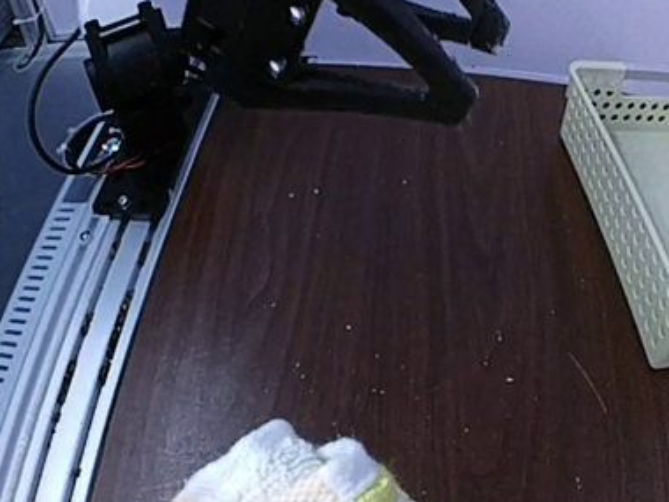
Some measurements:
Guess how far the surface at (537,217) is from the lens. I need it in millimetres. No need to be exact.
=> 507 millimetres.
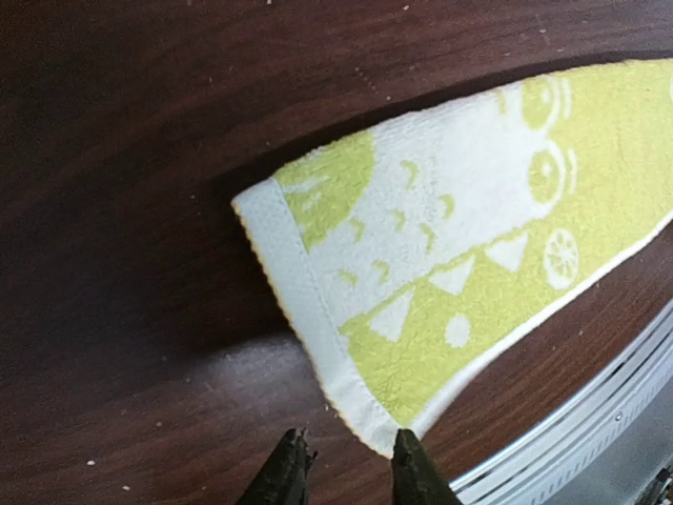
Guess how far the surface at (198,64) is from the lens. I need it in millimetres. No need to be exact.
=> 102 millimetres.
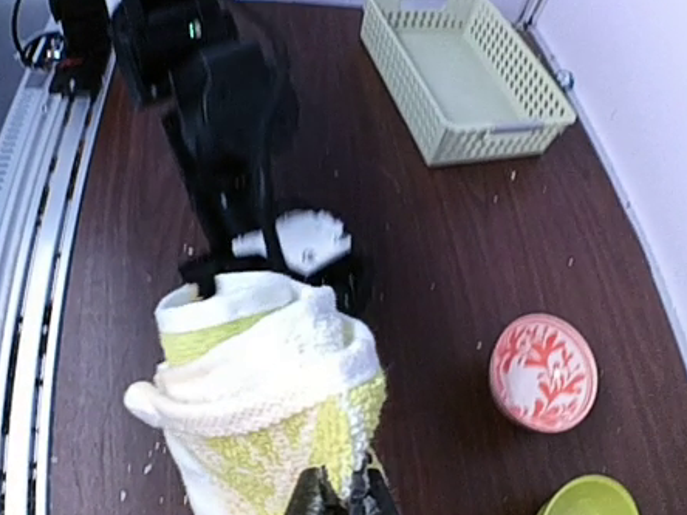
Guess how far the surface at (150,439) is from the lens. I need it in millimetres. No need to be exact.
=> 418 millimetres.
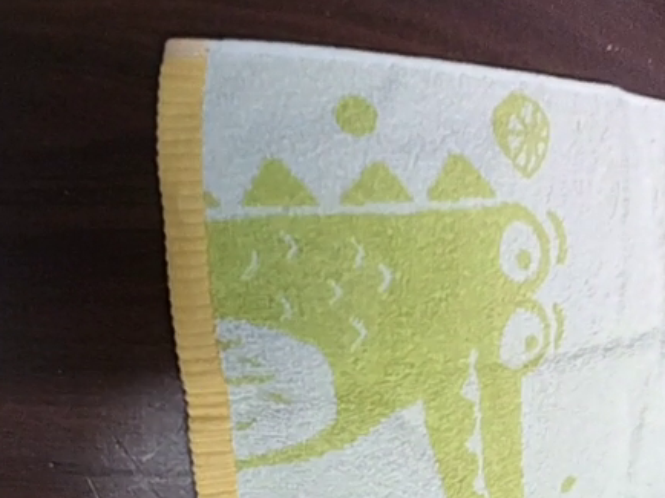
Guess how far the surface at (279,322) is from the lens. I need it in millimetres. No need to be exact.
=> 170 millimetres.
